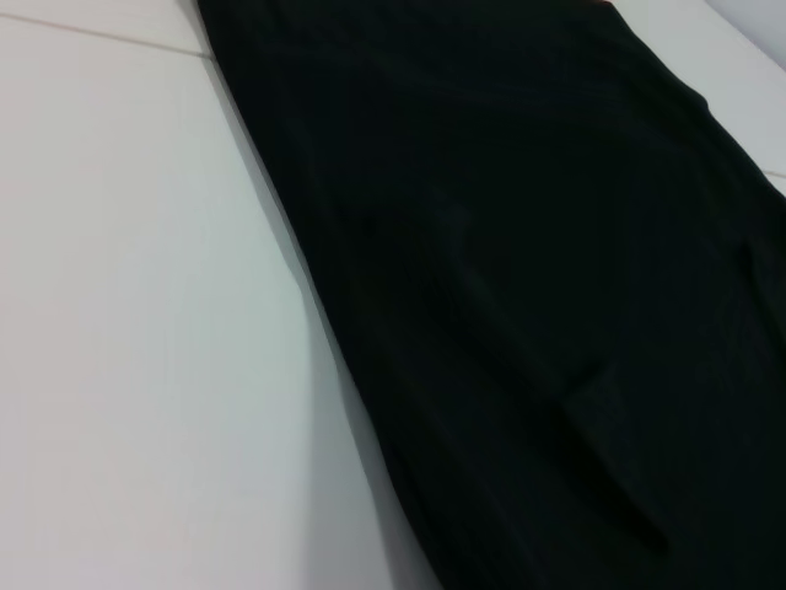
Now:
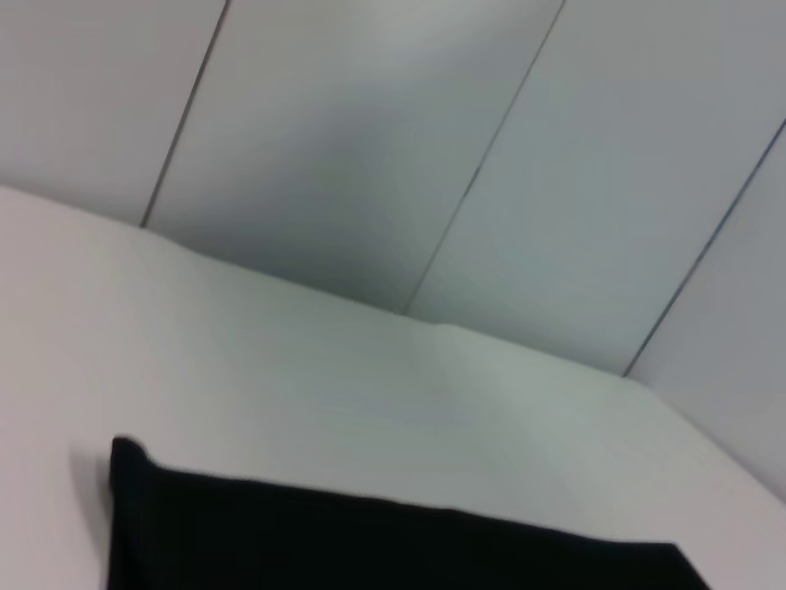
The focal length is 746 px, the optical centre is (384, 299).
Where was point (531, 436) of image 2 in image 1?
out of view
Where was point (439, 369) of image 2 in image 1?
out of view
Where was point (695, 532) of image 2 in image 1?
[697, 59]
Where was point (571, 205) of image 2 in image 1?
out of view
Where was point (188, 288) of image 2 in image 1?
out of view
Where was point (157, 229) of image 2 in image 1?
out of view
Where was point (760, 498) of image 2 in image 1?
[758, 54]
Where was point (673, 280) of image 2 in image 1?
out of view
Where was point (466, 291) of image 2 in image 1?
out of view
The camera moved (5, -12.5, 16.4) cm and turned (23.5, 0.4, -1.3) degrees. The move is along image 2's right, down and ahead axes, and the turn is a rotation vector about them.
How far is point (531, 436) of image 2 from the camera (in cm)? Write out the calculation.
Match in image 1: out of view, so can't triangulate
Estimated depth ≈ 75.7 cm
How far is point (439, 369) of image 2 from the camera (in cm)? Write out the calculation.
Match in image 1: out of view, so can't triangulate
Estimated depth ≈ 80.6 cm
